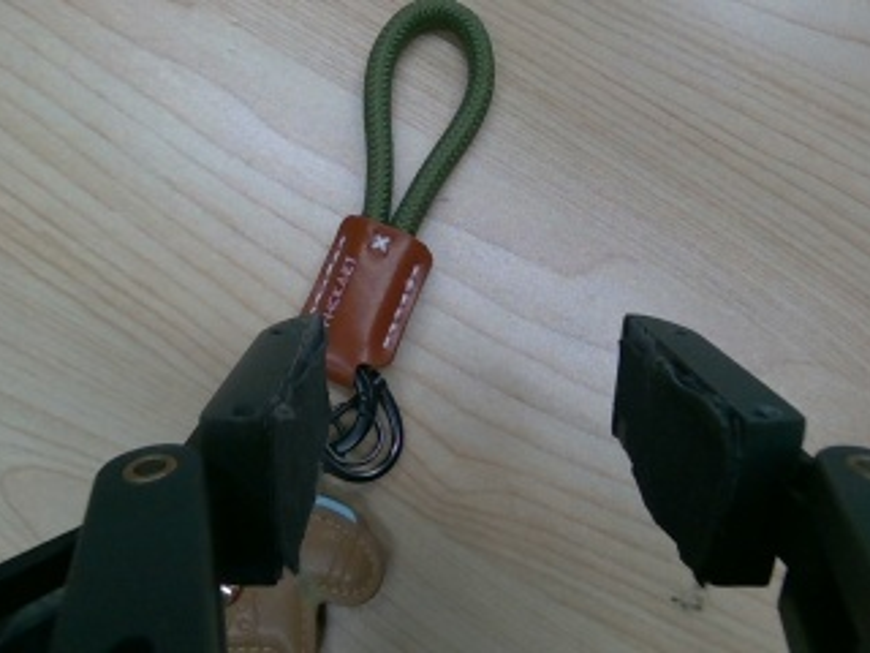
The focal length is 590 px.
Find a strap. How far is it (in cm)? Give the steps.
Pixel: (458, 140)
Opposite edges: (365, 116), (485, 116)
Apparent size = 485 - 365 = 120 px
Actual size ≈ 3.1 cm
Depth = focal length × actual size / apparent size = 590 × 3.1 / 120 = 15.2 cm
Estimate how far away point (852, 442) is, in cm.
15.2
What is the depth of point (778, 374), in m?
0.152
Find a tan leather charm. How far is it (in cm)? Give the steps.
Pixel: (376, 265)
Opposite edges: (316, 285), (407, 322)
Apparent size = √((407 - 316)² + (322 - 285)²) = 98 px
Actual size ≈ 2.4 cm
Depth = focal length × actual size / apparent size = 590 × 2.4 / 98 = 14.4 cm
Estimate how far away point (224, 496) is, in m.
0.070
